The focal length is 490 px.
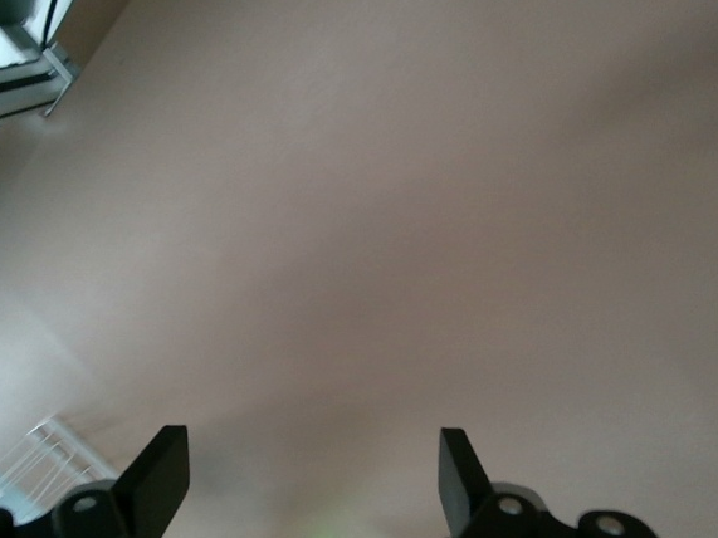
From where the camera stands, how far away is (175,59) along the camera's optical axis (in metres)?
0.484

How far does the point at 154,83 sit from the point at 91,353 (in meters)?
0.544

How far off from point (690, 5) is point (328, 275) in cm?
39.9

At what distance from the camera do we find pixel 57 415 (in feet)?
3.369

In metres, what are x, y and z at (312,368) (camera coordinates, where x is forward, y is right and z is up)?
(0.664, -0.064, -0.136)

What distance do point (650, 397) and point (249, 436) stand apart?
0.589m

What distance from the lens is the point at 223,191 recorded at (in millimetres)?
555

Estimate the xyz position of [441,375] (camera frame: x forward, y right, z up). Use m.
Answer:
(0.592, 0.100, -0.129)

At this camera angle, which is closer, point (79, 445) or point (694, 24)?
point (694, 24)

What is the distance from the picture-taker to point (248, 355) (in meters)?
0.694

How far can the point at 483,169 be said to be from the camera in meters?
0.441

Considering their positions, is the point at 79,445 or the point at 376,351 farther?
the point at 79,445

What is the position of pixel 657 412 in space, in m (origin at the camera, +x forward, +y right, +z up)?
(0.518, 0.316, -0.153)

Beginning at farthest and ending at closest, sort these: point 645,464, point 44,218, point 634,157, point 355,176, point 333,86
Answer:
point 44,218 → point 645,464 → point 355,176 → point 333,86 → point 634,157

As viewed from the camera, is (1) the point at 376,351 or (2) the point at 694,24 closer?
(2) the point at 694,24

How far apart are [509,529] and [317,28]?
423 mm

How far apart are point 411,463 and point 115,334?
1.677 ft

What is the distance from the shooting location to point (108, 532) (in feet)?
0.321

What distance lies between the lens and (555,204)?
437 mm

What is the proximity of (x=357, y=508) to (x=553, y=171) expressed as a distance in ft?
2.120

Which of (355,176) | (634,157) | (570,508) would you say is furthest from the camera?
(570,508)

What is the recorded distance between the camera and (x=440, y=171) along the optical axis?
1.497 ft

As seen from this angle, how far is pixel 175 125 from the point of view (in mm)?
527
